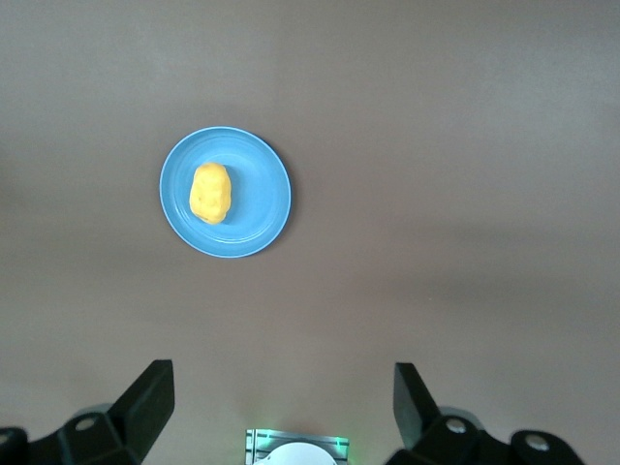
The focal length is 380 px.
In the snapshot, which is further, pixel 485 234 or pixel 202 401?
pixel 202 401

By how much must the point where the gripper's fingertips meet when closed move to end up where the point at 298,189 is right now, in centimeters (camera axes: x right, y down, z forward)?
(-1.0, -12.8, 41.1)

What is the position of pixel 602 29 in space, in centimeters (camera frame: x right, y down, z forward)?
(38.7, -27.3, 49.8)

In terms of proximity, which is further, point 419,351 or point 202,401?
point 202,401

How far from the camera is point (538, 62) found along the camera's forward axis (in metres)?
0.51

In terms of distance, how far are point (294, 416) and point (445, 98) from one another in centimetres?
59.6

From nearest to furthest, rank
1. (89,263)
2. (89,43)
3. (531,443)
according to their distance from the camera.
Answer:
(531,443), (89,43), (89,263)

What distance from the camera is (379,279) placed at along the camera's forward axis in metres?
0.61

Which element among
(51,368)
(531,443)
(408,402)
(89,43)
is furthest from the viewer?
(51,368)

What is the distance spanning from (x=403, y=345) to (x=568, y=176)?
36.6 centimetres

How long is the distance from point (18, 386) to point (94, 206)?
0.40 m

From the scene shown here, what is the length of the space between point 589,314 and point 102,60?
33.55 inches

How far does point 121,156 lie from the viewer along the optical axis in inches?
22.60

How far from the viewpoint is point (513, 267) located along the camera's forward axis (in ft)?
1.95

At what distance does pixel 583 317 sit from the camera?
60.9cm

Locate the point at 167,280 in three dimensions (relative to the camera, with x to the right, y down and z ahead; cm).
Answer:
(-24.4, 7.8, 62.8)

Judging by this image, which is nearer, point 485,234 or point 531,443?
point 531,443

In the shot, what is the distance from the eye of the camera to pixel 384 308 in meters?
0.62

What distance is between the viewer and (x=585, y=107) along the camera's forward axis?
524 mm

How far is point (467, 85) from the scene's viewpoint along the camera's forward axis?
52.4 cm

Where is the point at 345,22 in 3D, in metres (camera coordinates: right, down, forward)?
(0.045, -0.289, 0.509)

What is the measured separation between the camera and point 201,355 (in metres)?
0.66

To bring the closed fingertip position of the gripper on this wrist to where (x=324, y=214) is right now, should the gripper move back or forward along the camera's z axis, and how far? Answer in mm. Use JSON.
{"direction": "forward", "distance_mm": 420}

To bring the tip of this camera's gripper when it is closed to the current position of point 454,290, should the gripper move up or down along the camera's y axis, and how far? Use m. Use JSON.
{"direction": "down", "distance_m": 0.032}

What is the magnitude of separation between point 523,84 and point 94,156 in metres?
0.64

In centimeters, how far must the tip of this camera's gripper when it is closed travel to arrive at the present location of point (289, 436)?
64.3

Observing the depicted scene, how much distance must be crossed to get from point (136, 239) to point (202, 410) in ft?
1.12
